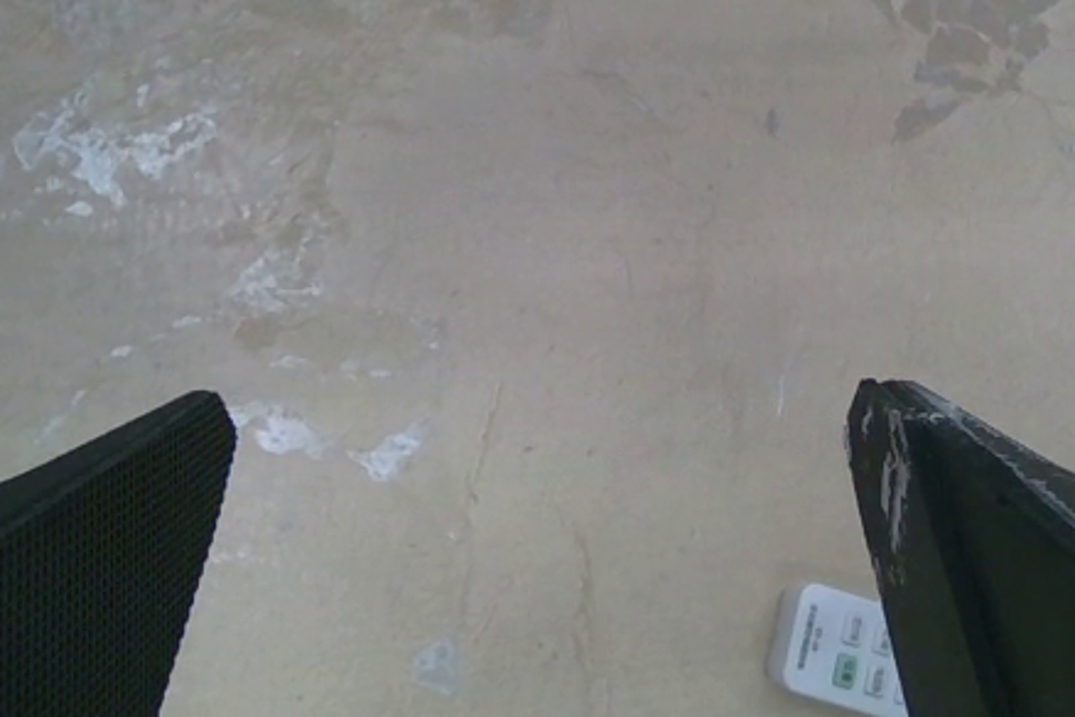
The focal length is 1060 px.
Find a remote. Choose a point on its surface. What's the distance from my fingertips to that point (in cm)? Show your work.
Where the fingertips would meet: at (553, 399), depth: about 14.8 cm
Remote: at (828, 656), depth: about 34.6 cm
Ahead = object depth - fingertip depth = 34.6 - 14.8 = 19.8 cm
Right of the fingertips: about 8.0 cm
Down from the fingertips: about 11.8 cm
Straight-line distance = sqrt(ahead^2 + right^2 + down^2) = sqrt(19.8^2 + 8.0^2 + 11.8^2) = 24.4 cm
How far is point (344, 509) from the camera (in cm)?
35.1
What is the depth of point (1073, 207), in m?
0.435
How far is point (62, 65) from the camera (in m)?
0.377
